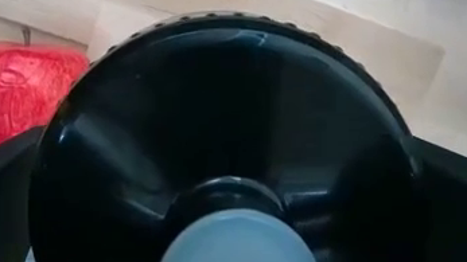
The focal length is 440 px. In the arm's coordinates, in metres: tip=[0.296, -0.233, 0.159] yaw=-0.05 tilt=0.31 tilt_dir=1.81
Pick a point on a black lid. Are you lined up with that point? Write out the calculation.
Black lid: at (226, 125)
Spot straight below the gripper: (216, 148)
Offset right in the image: about 0.001 m
Offset up in the image: about 0.011 m
Image right, in the arm's axes = (cos(yaw), sin(yaw)) = (cos(-0.05), sin(-0.05)) = (0.999, -0.050)
Image up, in the arm's axes = (-sin(yaw), cos(yaw)) = (0.050, 0.999)
Move = offset right * image right + offset up * image up = 0.001 * (0.999, -0.050) + 0.011 * (0.050, 0.999) = (0.002, 0.011) m
Target = tip + move = (0.296, -0.233) + (0.002, 0.011) = (0.298, -0.222) m
Length of the move = sqrt(0.002^2 + 0.011^2) = 0.011 m
Lined up (within 0.02 m)? 0.011 < 0.02, so yes
